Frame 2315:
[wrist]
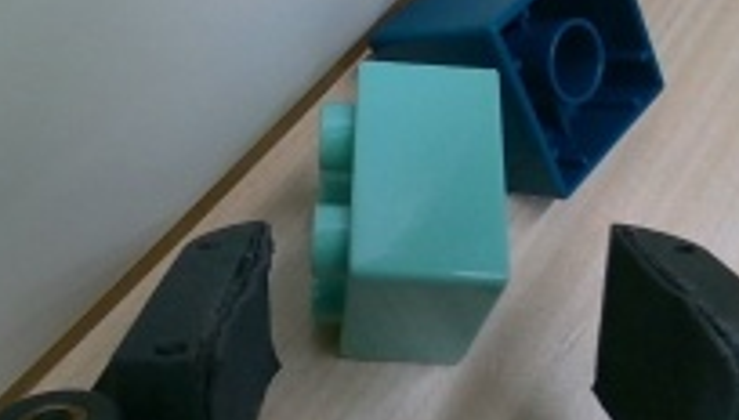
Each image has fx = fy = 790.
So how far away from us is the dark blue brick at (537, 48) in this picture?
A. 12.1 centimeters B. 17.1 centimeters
A
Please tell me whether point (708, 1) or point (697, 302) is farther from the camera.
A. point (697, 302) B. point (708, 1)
B
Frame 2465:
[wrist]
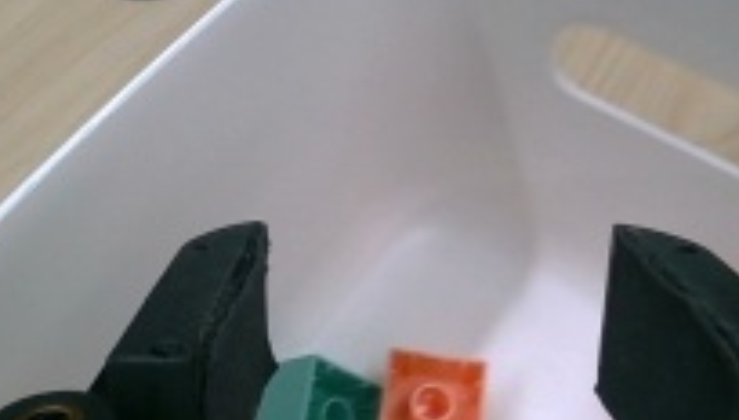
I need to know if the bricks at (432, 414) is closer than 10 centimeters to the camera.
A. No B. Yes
A
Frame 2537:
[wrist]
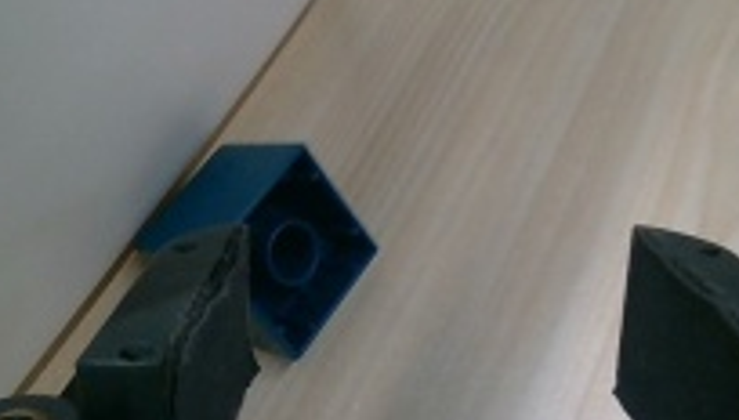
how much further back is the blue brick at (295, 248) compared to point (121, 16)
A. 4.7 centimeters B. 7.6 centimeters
A
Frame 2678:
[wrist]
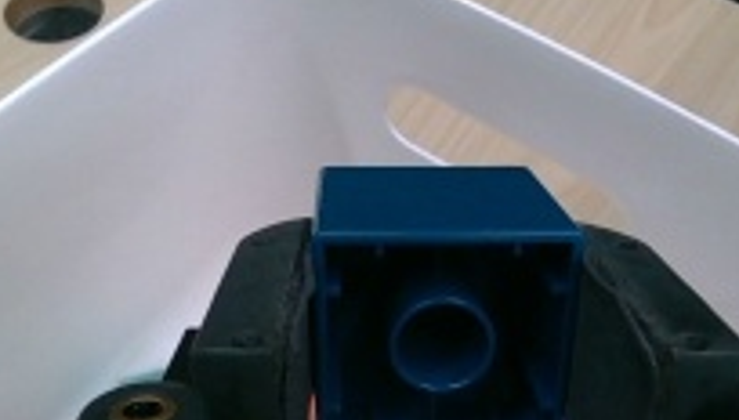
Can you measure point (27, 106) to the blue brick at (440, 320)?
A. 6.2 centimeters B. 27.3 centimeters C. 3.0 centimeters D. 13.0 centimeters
D
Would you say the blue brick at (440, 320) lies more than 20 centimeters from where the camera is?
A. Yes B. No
B
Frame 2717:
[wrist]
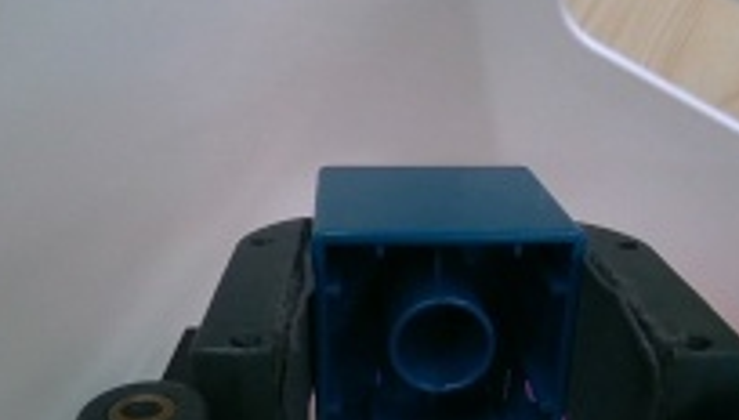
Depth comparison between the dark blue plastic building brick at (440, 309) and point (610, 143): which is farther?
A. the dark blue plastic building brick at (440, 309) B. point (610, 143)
B
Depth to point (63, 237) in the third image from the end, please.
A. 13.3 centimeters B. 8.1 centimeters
A
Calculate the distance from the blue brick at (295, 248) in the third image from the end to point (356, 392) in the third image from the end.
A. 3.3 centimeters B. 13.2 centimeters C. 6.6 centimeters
A
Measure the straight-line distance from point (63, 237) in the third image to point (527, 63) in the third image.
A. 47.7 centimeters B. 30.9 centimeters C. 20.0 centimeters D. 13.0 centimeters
D
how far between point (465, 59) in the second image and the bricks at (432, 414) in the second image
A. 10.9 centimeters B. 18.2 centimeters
A
